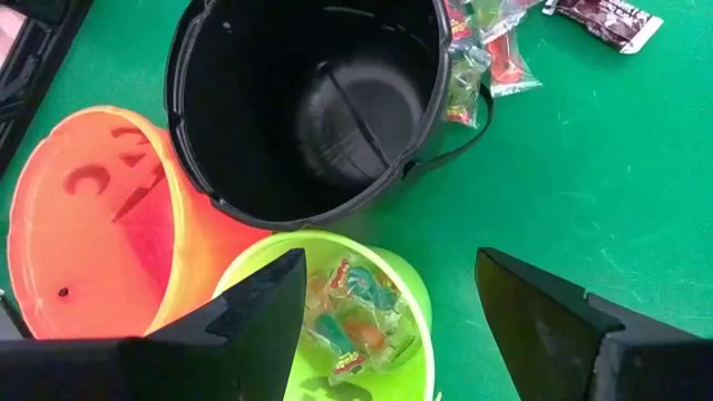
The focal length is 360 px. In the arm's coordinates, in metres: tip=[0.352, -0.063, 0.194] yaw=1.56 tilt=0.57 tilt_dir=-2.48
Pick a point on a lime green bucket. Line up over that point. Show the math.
Lime green bucket: pixel (357, 323)
Spot straight below the gripper: (465, 241)
Offset right in the image ≈ -0.083 m
Offset up in the image ≈ -0.066 m
Image right, in the arm's axes = (cos(yaw), sin(yaw)) = (cos(1.56), sin(1.56)) = (0.011, 1.000)
Image up, in the arm's axes = (-sin(yaw), cos(yaw)) = (-1.000, 0.011)
Move = offset right × image right + offset up × image up = -0.083 × (0.011, 1.000) + (-0.066) × (-1.000, 0.011) = (0.065, -0.084) m
New position = tip + move = (0.352, -0.063) + (0.065, -0.084) = (0.417, -0.147) m
Distance to move = √(0.065² + (-0.084)²) = 0.106 m
Lined up before moving (within 0.02 m)? 0.106 ≥ 0.02, so no
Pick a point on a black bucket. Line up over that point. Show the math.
Black bucket: pixel (306, 100)
Spot straight below the gripper: (465, 241)
Offset right in the image ≈ -0.136 m
Offset up in the image ≈ 0.128 m
Image right, in the arm's axes = (cos(yaw), sin(yaw)) = (cos(1.56), sin(1.56)) = (0.011, 1.000)
Image up, in the arm's axes = (-sin(yaw), cos(yaw)) = (-1.000, 0.011)
Move = offset right × image right + offset up × image up = -0.136 × (0.011, 1.000) + 0.128 × (-1.000, 0.011) = (-0.129, -0.135) m
New position = tip + move = (0.352, -0.063) + (-0.129, -0.135) = (0.223, -0.198) m
Distance to move = √((-0.129)² + (-0.135)²) = 0.187 m
Lined up before moving (within 0.02 m)? 0.187 ≥ 0.02, so no
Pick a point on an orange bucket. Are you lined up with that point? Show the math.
Orange bucket: pixel (95, 223)
Spot straight below the gripper: (465, 241)
Offset right in the image ≈ -0.313 m
Offset up in the image ≈ 0.015 m
Image right, in the arm's axes = (cos(yaw), sin(yaw)) = (cos(1.56), sin(1.56)) = (0.011, 1.000)
Image up, in the arm's axes = (-sin(yaw), cos(yaw)) = (-1.000, 0.011)
Move = offset right × image right + offset up × image up = -0.313 × (0.011, 1.000) + 0.015 × (-1.000, 0.011) = (-0.018, -0.313) m
New position = tip + move = (0.352, -0.063) + (-0.018, -0.313) = (0.334, -0.376) m
Distance to move = √((-0.018)² + (-0.313)²) = 0.314 m
Lined up (within 0.02 m)? 0.314 ≥ 0.02, so no
